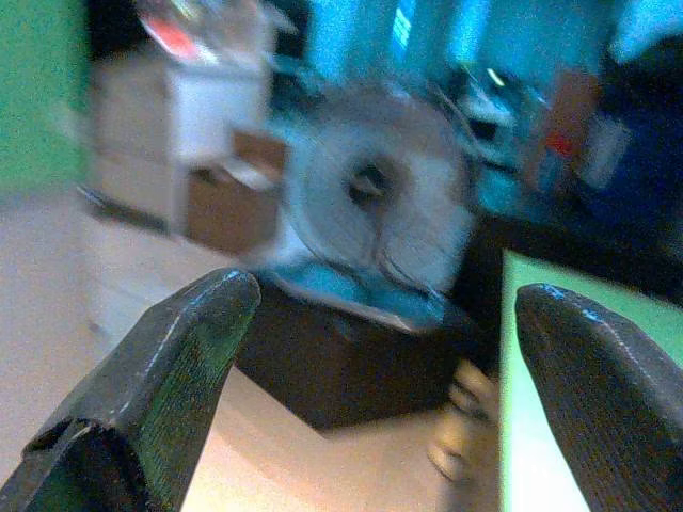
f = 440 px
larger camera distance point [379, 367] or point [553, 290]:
point [379, 367]
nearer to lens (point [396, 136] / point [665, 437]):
point [665, 437]
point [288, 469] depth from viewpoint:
91 centimeters
